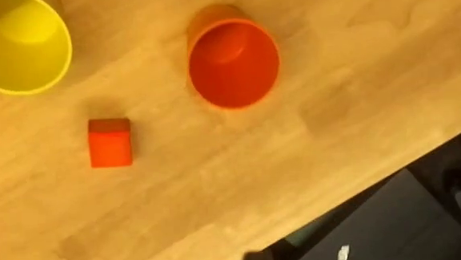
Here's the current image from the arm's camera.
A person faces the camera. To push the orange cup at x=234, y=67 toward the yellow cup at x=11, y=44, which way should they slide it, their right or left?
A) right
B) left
A
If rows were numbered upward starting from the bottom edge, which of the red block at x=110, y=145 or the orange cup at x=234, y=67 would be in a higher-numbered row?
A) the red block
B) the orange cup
B
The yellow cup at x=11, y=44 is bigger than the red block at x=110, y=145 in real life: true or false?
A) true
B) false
A
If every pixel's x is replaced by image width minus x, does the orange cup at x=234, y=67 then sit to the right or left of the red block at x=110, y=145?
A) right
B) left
B
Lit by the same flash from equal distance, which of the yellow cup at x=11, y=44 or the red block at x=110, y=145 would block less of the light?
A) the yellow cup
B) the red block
B
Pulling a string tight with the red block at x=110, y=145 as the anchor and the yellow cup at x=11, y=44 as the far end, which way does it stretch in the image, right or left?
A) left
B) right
A
